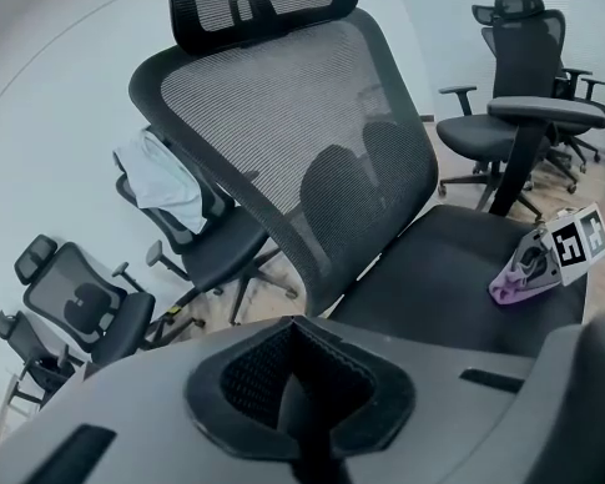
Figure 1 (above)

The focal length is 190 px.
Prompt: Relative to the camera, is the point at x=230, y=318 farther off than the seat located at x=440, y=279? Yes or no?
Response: yes

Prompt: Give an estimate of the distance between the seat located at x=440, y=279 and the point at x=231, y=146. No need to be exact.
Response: 47 cm

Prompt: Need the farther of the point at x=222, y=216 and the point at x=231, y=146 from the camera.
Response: The point at x=222, y=216 is more distant.

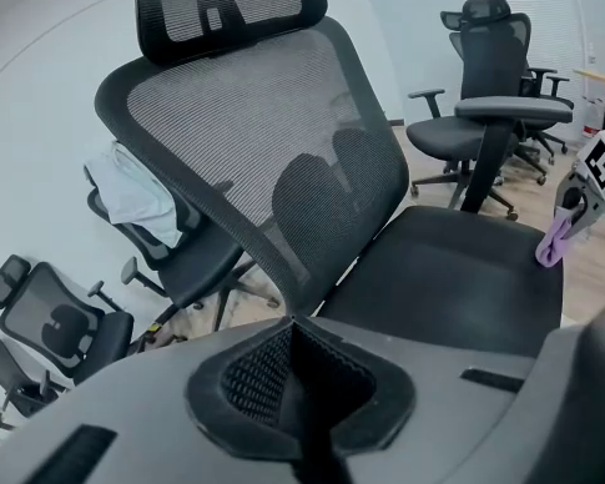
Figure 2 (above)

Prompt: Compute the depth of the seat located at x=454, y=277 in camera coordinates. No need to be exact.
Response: 34 cm.

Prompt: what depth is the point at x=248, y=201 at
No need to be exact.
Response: Maybe 27 cm.

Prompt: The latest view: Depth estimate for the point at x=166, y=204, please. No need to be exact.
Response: About 89 cm.

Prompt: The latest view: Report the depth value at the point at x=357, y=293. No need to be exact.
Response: I'd estimate 43 cm.

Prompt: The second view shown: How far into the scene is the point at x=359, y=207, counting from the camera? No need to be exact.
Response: Its depth is about 38 cm.

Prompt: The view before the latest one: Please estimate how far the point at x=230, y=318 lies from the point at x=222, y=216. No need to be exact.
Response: ~63 cm

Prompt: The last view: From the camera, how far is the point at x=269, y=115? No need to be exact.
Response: Maybe 26 cm.

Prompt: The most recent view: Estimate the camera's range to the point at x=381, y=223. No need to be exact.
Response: Maybe 46 cm.

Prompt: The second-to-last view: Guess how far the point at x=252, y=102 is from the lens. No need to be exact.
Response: I'd estimate 23 cm.

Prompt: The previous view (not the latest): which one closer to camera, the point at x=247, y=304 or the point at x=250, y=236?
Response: The point at x=250, y=236 is nearer the lens.

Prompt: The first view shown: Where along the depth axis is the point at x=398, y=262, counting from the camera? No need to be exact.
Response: It's about 45 cm away.

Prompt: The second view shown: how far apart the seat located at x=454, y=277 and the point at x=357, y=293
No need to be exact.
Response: It's about 22 cm.

